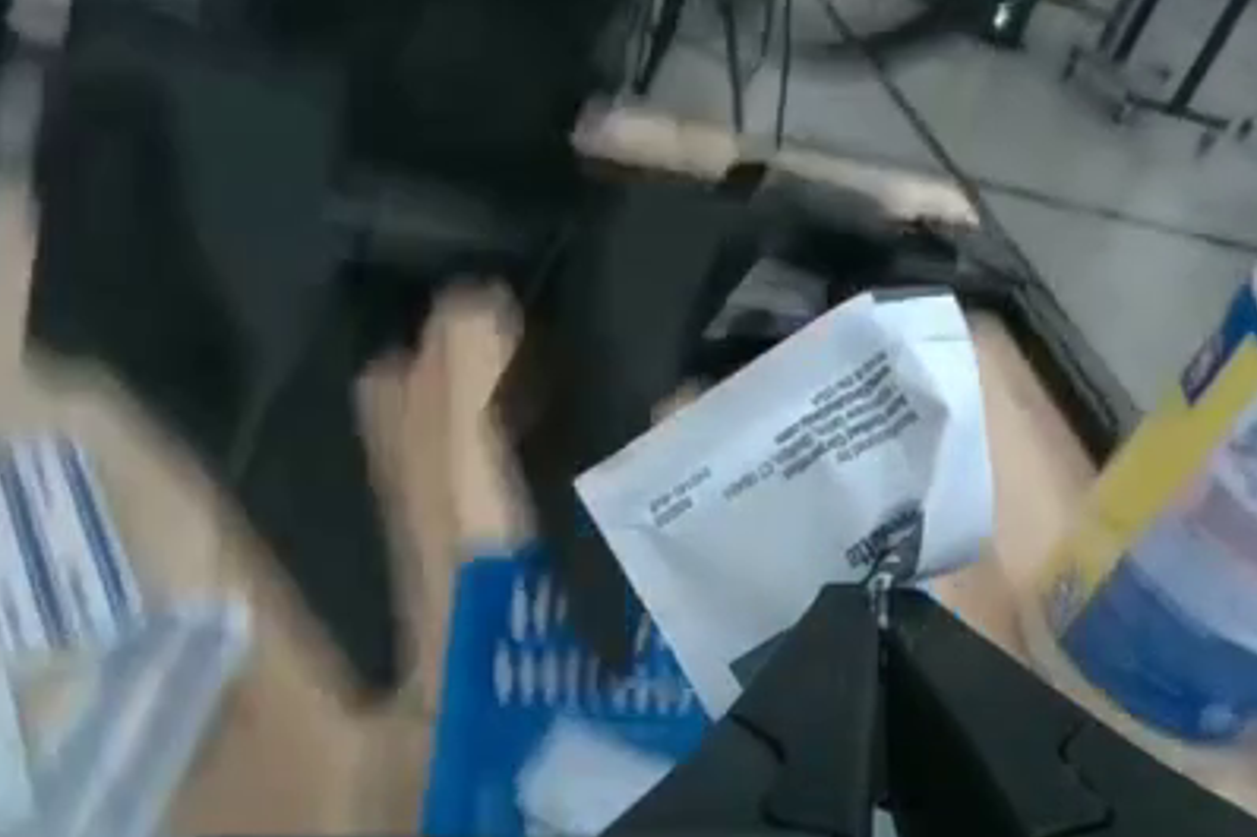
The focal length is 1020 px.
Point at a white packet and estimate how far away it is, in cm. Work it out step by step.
Location: (810, 481)
Opposite edges: (745, 367), (870, 571)
Size in the image = √((870 - 745)² + (571 - 367)²) = 239 px
Actual size ≈ 2.6 cm
Depth = focal length · actual size / size in the image = 1020 · 2.6 / 239 = 11.1 cm
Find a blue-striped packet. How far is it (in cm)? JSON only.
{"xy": [64, 601], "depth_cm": 28.9}
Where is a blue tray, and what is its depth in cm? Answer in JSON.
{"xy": [529, 680], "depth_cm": 29.8}
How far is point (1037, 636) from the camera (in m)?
0.406
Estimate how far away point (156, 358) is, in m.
0.126
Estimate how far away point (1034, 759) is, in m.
0.067
